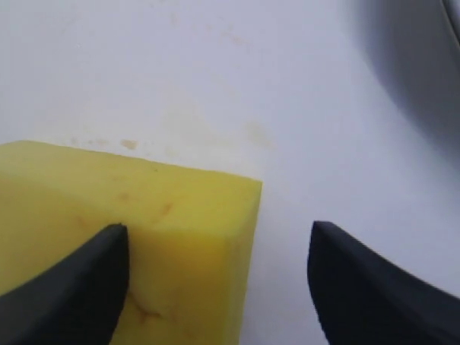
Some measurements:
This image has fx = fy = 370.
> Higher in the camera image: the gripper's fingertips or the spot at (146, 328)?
The gripper's fingertips
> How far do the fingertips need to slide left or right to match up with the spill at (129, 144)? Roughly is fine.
Left 43 millimetres
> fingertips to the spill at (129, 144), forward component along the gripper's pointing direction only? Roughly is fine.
About 71 millimetres
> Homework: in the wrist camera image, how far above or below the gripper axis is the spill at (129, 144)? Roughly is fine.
Up 18 millimetres
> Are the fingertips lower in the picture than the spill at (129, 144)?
Yes
